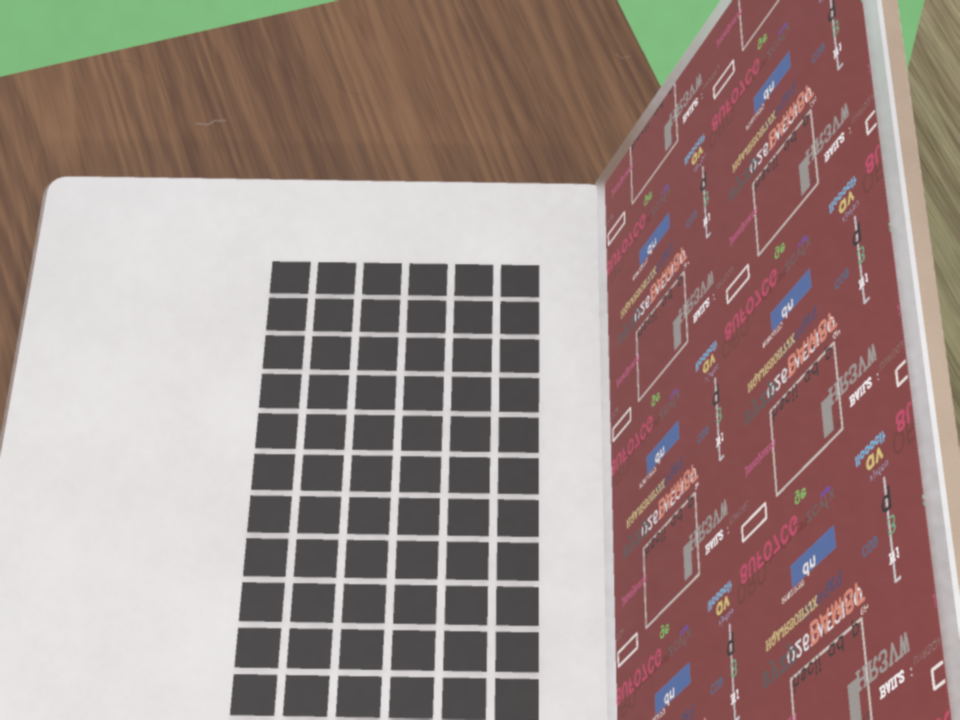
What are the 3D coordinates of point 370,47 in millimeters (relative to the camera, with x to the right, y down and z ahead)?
(-50, -143, 957)

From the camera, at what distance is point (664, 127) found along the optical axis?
2.725 ft

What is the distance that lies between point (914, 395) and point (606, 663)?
0.693ft

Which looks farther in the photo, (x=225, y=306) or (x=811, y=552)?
(x=225, y=306)

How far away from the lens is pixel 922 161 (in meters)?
1.185

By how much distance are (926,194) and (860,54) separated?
20.93 inches

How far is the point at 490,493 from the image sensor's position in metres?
0.804

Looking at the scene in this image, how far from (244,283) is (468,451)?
12.4cm

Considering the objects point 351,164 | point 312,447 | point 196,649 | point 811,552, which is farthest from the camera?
point 351,164

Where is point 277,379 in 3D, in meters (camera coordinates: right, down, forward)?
(-0.081, 0.008, 0.834)

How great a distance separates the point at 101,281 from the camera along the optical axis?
863mm

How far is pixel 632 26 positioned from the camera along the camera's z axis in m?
2.160

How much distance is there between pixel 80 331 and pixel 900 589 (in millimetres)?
397

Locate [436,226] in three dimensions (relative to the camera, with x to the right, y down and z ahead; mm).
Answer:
(-18, -56, 880)

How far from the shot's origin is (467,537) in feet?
2.601

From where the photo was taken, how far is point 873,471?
1.984 feet

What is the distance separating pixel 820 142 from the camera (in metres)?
0.690

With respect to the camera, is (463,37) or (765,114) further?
(463,37)

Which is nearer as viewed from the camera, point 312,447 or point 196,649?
point 196,649

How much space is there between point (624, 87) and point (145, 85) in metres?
0.216

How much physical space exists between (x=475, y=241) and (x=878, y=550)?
0.324 m

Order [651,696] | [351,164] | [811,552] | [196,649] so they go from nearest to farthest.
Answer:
[811,552], [651,696], [196,649], [351,164]

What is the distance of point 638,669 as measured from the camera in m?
0.732
